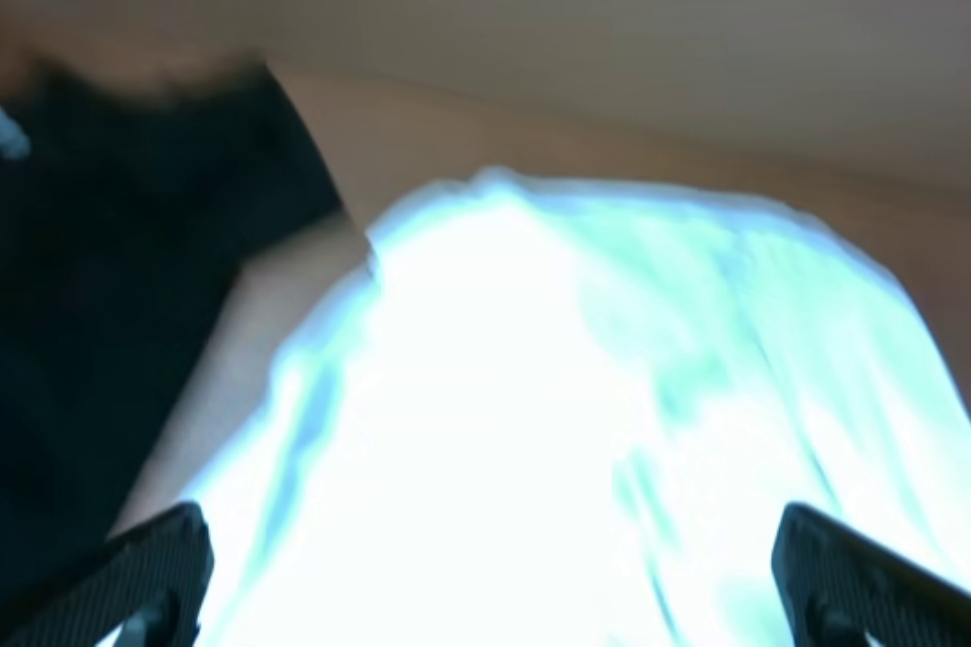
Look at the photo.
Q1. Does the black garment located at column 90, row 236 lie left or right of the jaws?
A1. left

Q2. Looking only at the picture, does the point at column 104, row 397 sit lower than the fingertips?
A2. no

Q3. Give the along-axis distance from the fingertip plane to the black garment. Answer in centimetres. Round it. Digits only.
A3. 24

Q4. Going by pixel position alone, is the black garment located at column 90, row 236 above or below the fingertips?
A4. above

